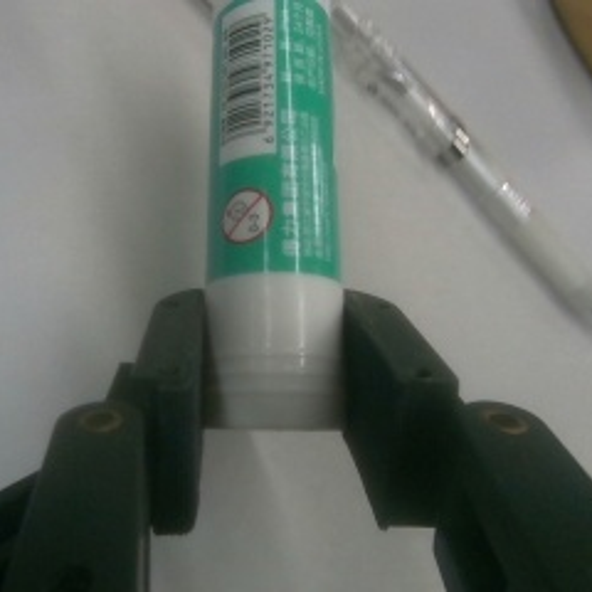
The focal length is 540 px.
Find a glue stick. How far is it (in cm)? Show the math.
Location: (272, 252)
Edges: (210, 214), (336, 214)
Span in pixels = 336 − 210 = 126 px
Real span ≈ 2.0 cm
Depth = focal length × real span / span in pixels = 540 × 2.0 / 126 = 8.6 cm
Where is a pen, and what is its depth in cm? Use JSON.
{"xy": [383, 72], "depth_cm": 17.9}
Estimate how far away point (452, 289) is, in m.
0.171
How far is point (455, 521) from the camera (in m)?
0.066
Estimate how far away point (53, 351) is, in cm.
12.2
